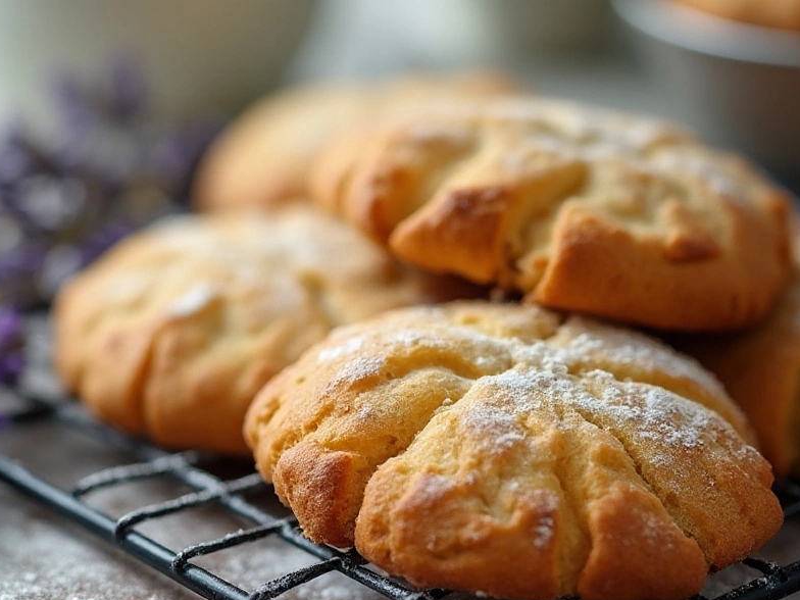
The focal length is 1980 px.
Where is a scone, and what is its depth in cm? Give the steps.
Pixel: (515, 455)
Edge pixels: (249, 412), (779, 502)
Size in the image = sqrt((779 - 249)^2 + (502 - 412)^2) = 538 px
Actual size: about 7.1 cm
Depth = focal length * actual size / size in the image = 1980 * 7.1 / 538 = 26.1 cm
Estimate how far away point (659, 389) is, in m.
0.274
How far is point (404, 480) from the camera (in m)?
0.257
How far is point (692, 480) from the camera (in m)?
0.260
